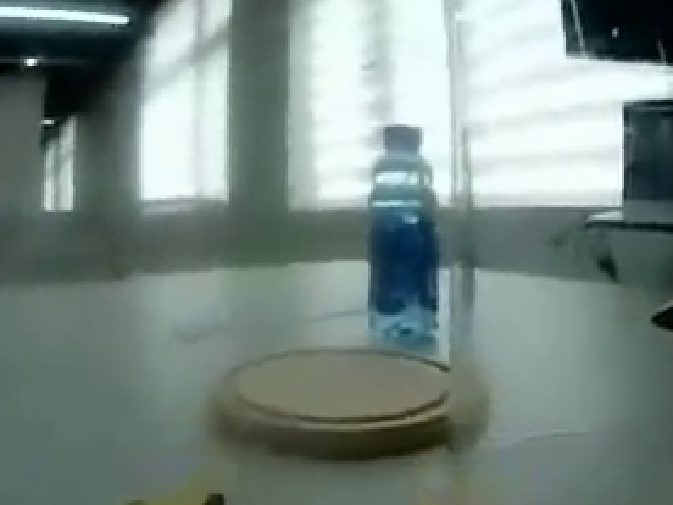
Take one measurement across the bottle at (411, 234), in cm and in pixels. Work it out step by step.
Real size ≈ 6.5 cm
Edges: (369, 234), (435, 234)
Apparent size = 435 - 369 = 66 px
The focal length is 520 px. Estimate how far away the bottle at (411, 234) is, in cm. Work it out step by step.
Depth = focal length * real size / apparent size = 520 * 6.5 / 66 = 51.2 cm
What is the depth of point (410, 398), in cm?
30.8
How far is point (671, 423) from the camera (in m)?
0.273
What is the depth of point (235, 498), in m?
0.230
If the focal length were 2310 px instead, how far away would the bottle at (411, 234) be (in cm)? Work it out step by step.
Depth = focal length * real size / apparent size = 2310 * 6.5 / 66 = 227.5 cm
